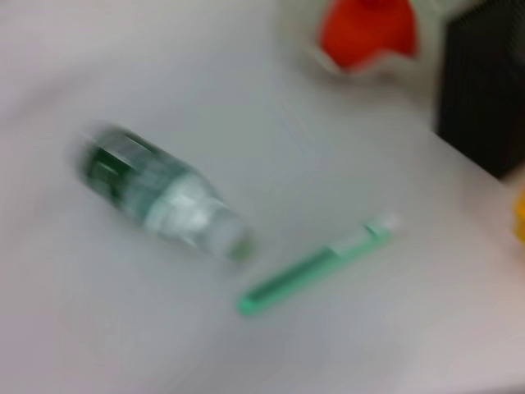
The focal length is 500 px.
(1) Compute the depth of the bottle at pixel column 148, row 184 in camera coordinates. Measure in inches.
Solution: 13.7 inches
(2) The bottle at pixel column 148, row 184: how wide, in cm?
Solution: 5.5 centimetres
